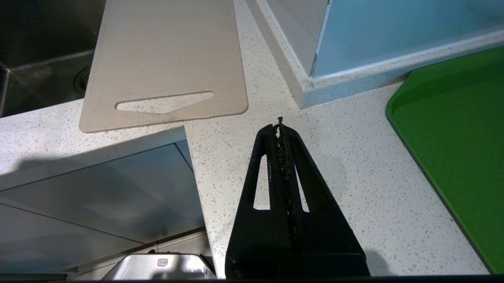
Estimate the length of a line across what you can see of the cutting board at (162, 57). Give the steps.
Physical size ~ 23.7 cm
Opposite edges: (91, 67), (239, 48)
Apparent size = sqrt((239 - 91)**2 + (67 - 48)**2) = 149 px
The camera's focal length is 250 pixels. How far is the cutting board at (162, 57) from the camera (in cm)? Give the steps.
Depth = focal length * physical size / apparent size = 250 * 23.7 / 149 = 39.8 cm
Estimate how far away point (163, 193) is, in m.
0.538
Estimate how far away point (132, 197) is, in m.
0.510
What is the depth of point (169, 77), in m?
0.382
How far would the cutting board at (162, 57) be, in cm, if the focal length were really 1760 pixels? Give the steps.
Depth = focal length * physical size / apparent size = 1760 * 23.7 / 149 = 279.9 cm
